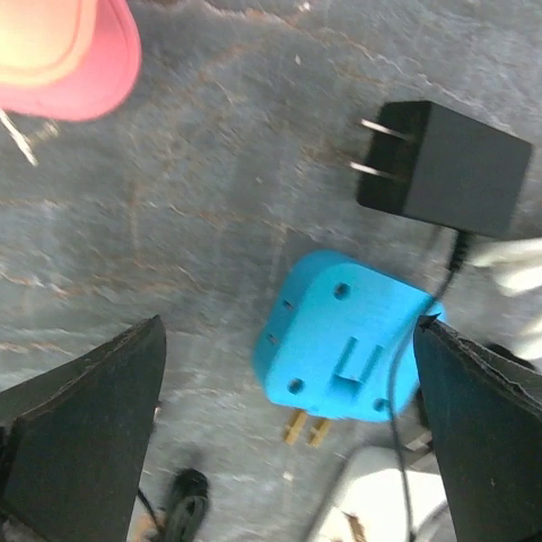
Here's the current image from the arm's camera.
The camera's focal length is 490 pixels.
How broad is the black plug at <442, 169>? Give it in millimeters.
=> about 34 millimetres
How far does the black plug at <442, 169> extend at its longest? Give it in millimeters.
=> about 54 millimetres
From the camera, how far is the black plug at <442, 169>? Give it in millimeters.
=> about 151 millimetres
